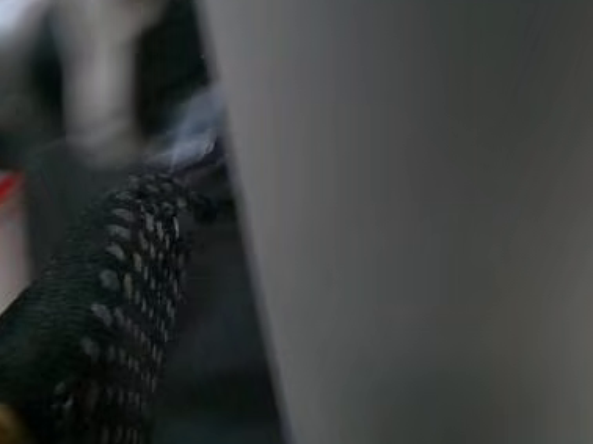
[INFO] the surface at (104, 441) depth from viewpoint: 2.5 inches
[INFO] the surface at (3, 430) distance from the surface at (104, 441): 0.4 inches
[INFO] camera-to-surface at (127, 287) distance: 2.7 inches
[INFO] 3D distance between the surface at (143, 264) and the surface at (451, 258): 1.4 inches
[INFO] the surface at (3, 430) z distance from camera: 2.1 inches
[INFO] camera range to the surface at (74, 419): 2.3 inches
